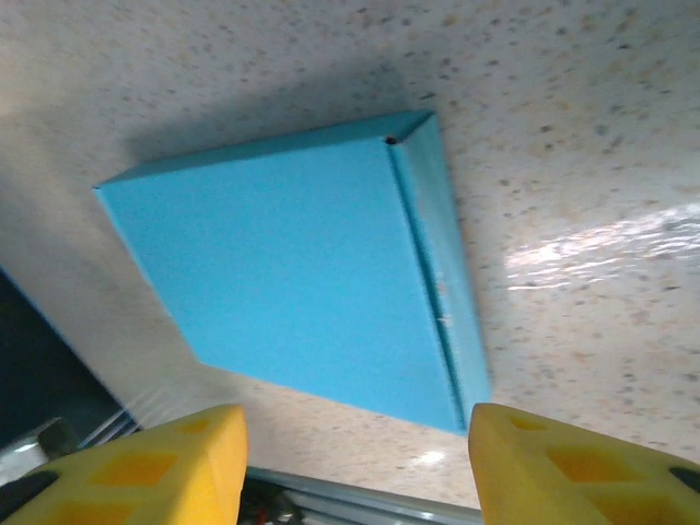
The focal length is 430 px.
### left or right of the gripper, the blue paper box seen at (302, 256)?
Left.

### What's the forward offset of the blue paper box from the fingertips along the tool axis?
8.9 cm.

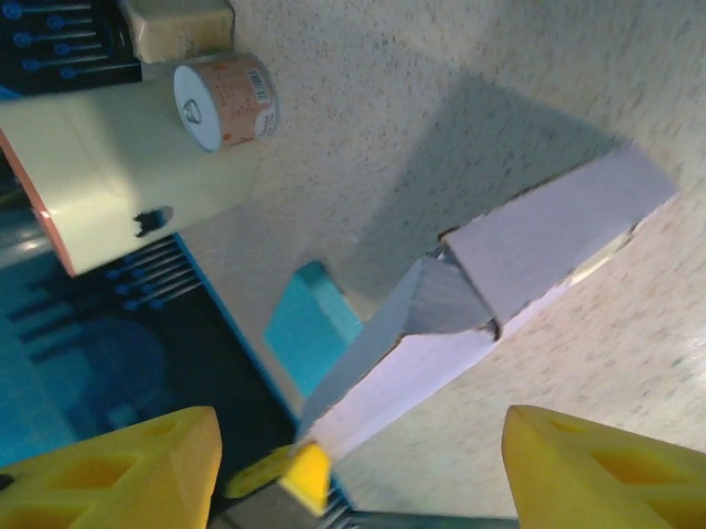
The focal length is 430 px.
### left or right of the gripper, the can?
Left.

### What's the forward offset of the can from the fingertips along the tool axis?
31.1 cm.

